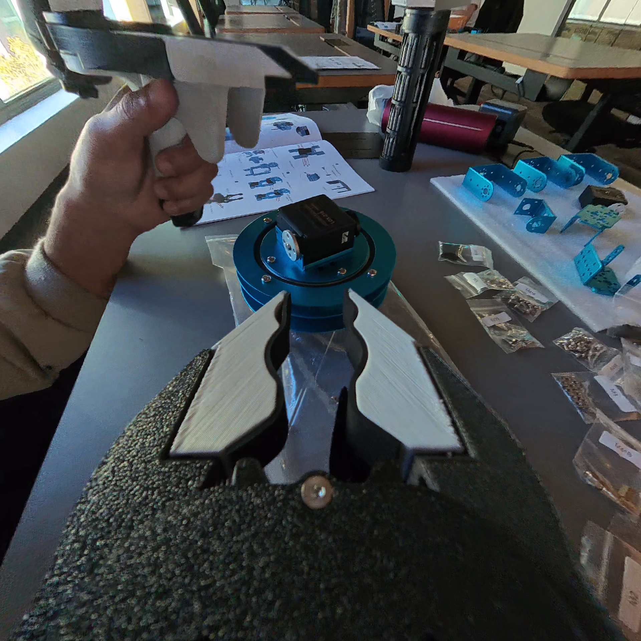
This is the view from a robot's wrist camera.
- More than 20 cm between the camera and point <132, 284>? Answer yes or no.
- Yes.
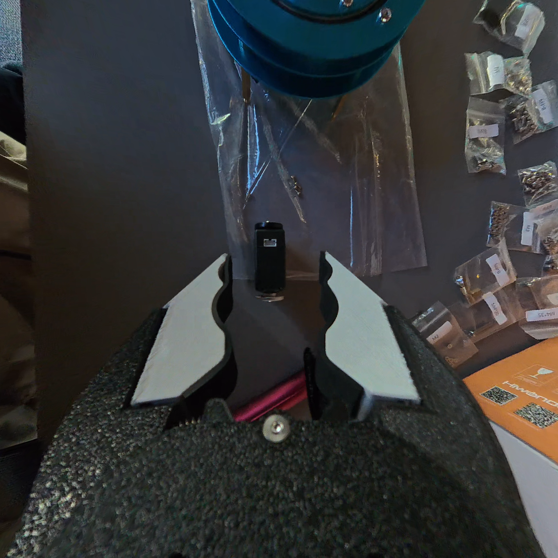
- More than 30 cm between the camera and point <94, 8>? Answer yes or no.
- No.
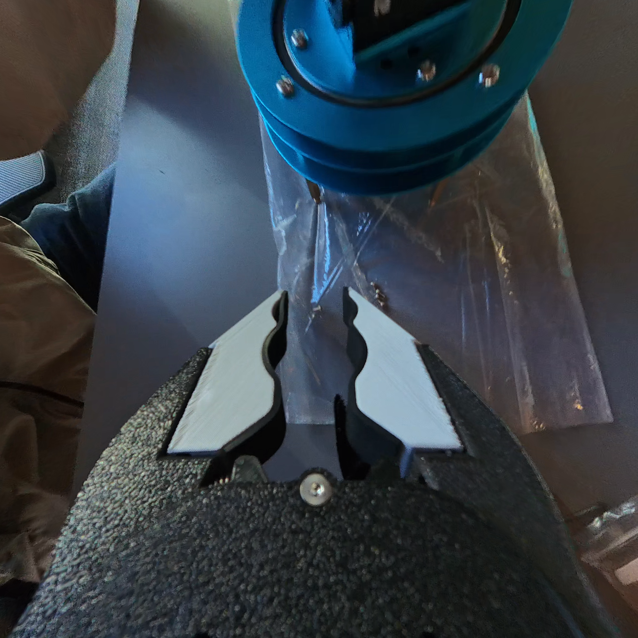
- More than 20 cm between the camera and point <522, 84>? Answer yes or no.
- No.
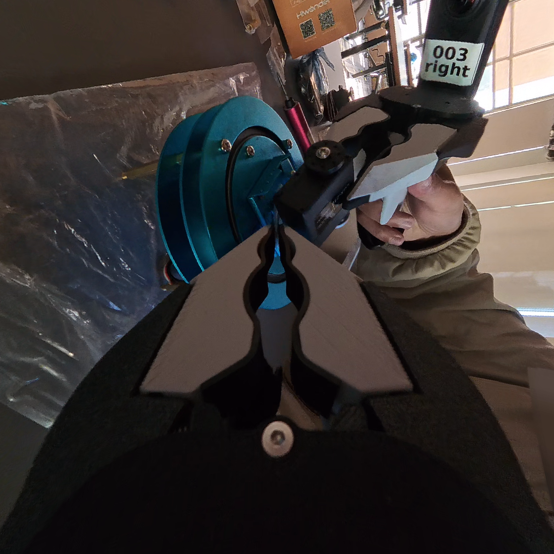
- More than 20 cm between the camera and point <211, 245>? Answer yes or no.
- No.
